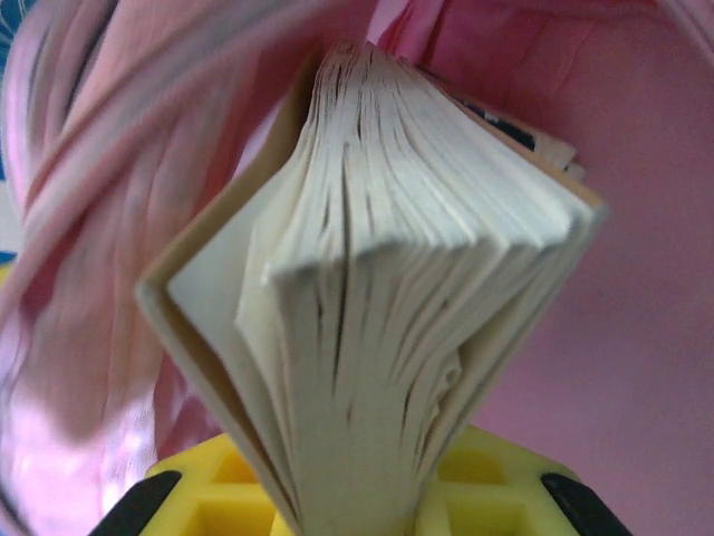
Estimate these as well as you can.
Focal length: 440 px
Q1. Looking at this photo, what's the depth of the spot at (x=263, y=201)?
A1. 0.06 metres.

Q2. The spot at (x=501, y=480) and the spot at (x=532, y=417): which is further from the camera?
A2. The spot at (x=532, y=417).

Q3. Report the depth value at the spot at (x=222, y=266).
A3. 0.05 metres.

